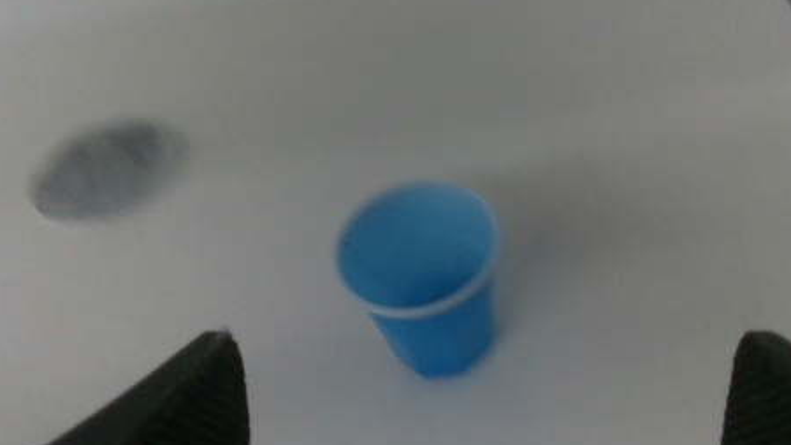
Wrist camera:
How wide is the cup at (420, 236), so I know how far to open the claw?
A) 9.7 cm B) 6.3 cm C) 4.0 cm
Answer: B
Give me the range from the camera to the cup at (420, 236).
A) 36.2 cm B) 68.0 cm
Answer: A
